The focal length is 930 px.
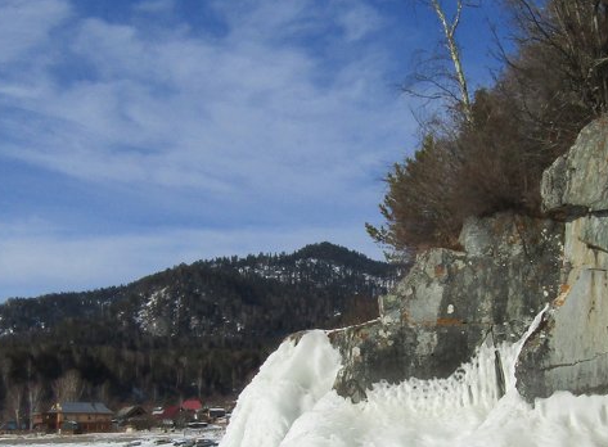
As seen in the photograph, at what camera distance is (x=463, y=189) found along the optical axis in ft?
45.1

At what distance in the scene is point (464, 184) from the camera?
45.1 feet

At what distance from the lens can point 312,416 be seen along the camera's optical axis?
1278cm

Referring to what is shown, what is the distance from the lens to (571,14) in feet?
43.3

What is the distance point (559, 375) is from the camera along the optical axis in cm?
1096

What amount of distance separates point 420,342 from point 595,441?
135 inches

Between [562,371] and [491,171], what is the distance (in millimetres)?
3561

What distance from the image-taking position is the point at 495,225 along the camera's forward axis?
1345cm

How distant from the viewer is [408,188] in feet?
54.0

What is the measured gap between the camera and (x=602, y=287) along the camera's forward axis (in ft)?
35.7

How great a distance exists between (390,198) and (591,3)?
5.76 metres

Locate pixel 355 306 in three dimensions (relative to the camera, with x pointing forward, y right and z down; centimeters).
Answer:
(2058, 115, 185)

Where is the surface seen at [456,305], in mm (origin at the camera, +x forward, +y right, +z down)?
(13056, 2182, 1161)

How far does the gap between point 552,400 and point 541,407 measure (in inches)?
6.2

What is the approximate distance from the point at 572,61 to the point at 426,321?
14.1 ft

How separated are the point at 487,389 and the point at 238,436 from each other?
16.0 feet

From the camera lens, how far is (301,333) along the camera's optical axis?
16021mm

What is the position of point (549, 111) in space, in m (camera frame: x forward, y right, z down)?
(13.56, 3.62, -1.67)
